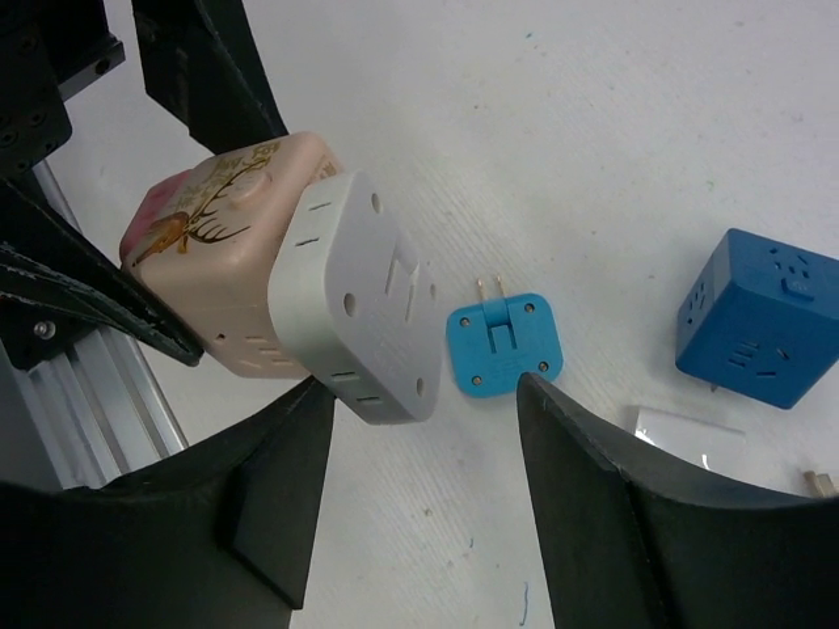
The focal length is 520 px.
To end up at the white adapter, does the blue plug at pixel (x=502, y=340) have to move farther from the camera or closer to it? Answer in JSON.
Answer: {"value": "closer"}
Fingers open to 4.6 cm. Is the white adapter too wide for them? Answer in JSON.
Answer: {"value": true}
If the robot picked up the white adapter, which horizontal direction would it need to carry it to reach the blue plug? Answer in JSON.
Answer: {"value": "right"}
